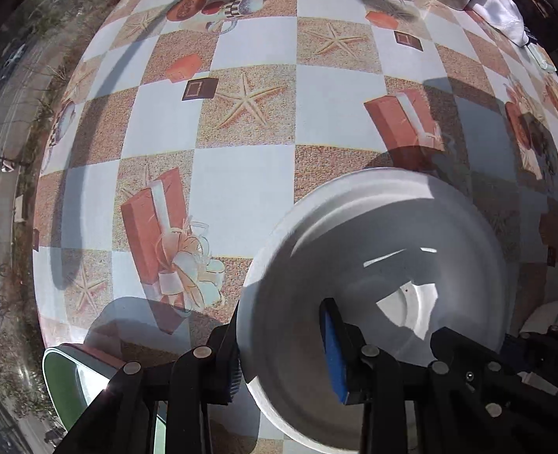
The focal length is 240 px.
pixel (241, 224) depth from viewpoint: 13.8 cm
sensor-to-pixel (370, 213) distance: 10.2 cm
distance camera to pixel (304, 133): 13.9 cm
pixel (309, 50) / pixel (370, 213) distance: 13.2 cm
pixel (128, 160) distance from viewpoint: 14.5 cm
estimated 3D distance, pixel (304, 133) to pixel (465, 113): 13.6 cm
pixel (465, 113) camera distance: 13.4 cm
